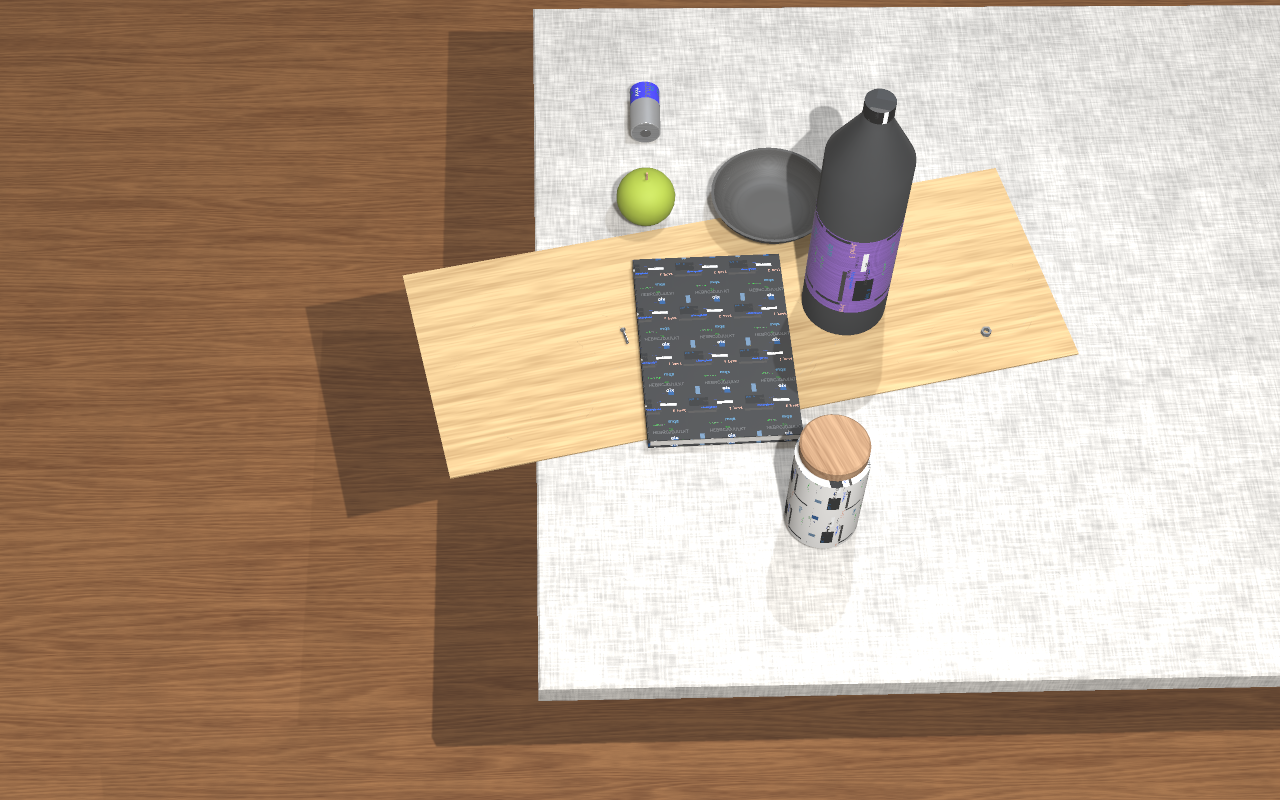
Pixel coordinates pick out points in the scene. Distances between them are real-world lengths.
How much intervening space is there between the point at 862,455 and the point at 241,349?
144.7cm

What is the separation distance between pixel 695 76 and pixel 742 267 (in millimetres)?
285

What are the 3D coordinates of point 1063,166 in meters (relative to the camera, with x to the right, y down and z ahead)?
(0.467, -0.257, 2.249)

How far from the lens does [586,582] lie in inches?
76.58

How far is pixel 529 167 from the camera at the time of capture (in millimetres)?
3278

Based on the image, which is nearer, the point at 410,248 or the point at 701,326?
the point at 701,326

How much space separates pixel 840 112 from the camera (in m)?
2.28

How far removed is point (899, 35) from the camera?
7.716ft

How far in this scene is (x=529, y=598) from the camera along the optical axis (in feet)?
9.34

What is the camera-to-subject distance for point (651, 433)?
2023mm

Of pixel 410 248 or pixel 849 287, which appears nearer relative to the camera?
pixel 849 287

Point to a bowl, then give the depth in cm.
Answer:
(767,195), 220.7 cm

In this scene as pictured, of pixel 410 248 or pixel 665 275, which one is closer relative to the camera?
pixel 665 275

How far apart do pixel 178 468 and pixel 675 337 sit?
1122mm

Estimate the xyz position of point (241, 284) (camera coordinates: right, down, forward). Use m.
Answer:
(-0.612, -0.177, 3.133)

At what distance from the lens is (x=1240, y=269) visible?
217.7 cm

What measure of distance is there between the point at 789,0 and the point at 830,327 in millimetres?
1523

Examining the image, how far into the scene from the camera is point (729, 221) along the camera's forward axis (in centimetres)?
217.2

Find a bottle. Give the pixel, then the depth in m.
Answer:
(858, 219), 1.954 m
